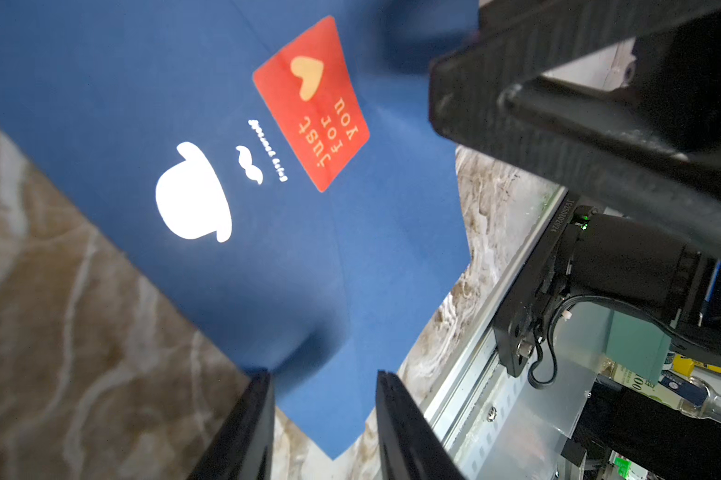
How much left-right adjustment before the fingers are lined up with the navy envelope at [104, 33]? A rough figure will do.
0.04 m to the left

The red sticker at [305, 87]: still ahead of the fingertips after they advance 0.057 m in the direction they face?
No

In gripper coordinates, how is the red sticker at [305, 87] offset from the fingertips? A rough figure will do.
0.01 m to the left, 0.08 m up, 0.02 m forward

